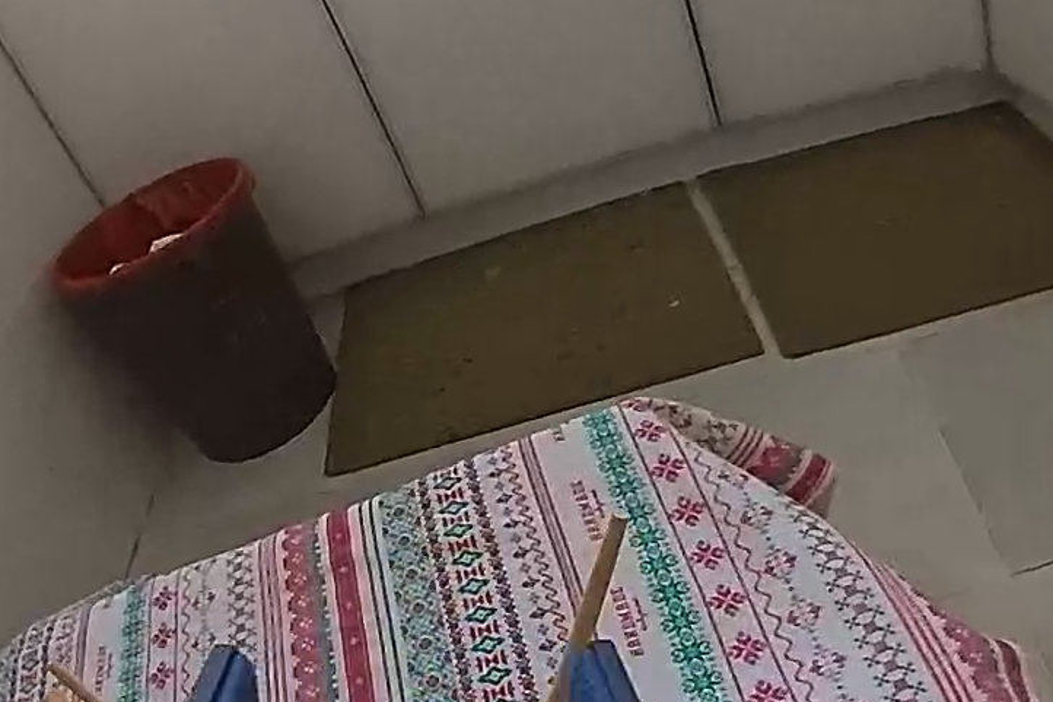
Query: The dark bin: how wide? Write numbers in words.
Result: twenty-two centimetres
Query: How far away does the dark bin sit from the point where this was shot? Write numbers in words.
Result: ninety-two centimetres
